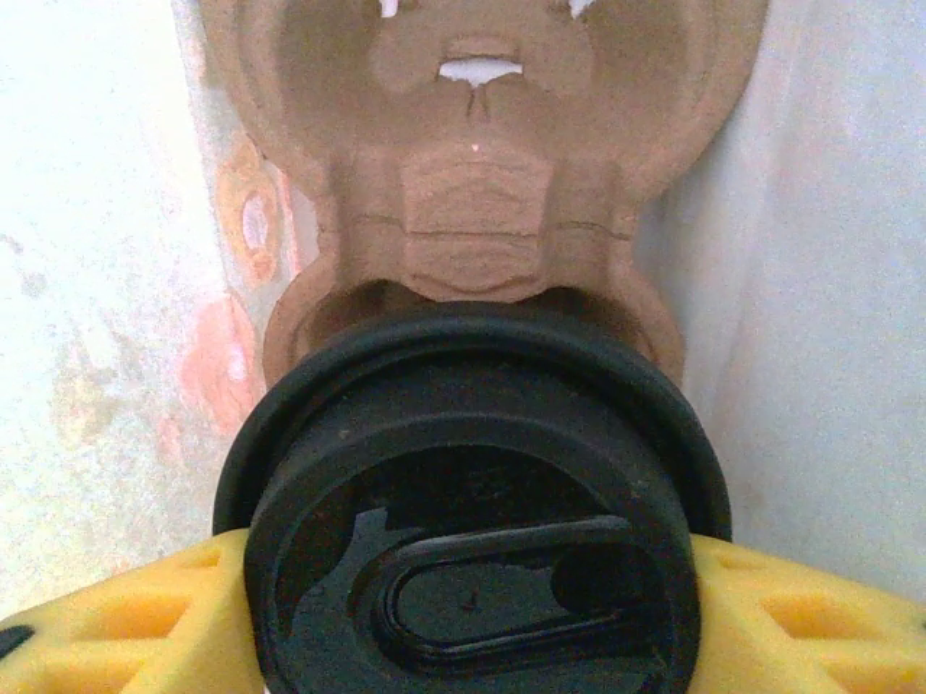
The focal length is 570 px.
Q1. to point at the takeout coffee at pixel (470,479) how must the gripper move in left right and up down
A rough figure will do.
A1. left by 0.00 meters / up by 0.02 meters

